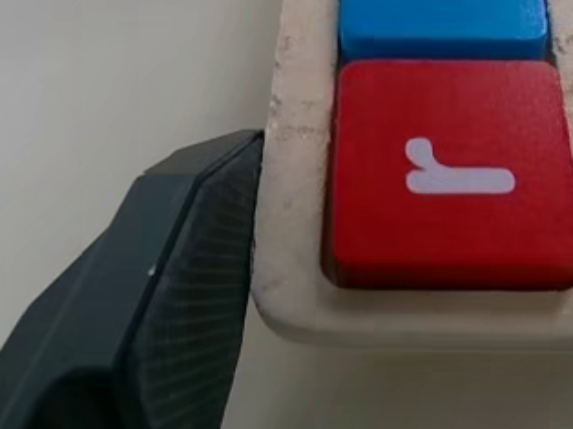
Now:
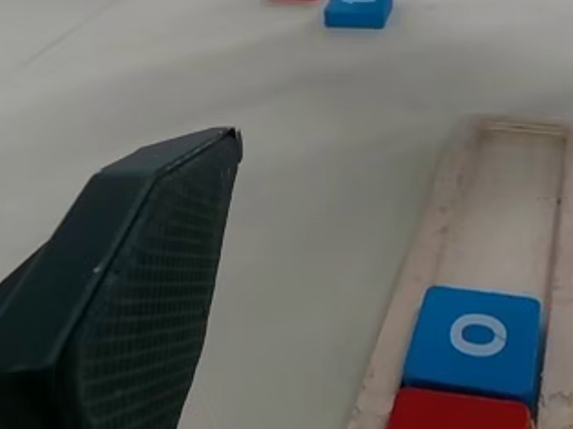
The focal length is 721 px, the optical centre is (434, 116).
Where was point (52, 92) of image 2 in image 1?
out of view
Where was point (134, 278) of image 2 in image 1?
on the gripper
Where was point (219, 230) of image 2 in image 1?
on the gripper
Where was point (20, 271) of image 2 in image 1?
on the gripper
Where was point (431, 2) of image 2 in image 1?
out of view
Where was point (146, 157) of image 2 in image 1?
on the gripper
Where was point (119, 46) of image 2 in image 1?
out of view
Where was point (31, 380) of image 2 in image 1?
on the gripper
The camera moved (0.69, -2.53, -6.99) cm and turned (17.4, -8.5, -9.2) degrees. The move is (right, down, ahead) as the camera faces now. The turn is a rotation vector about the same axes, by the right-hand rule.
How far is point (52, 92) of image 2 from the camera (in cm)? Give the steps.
Same point in image 1: out of view, so can't triangulate
Estimated depth ≈ 31.0 cm
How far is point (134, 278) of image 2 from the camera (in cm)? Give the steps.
Same point in image 1: it moves with the camera, so can't triangulate
Estimated depth ≈ 6.6 cm
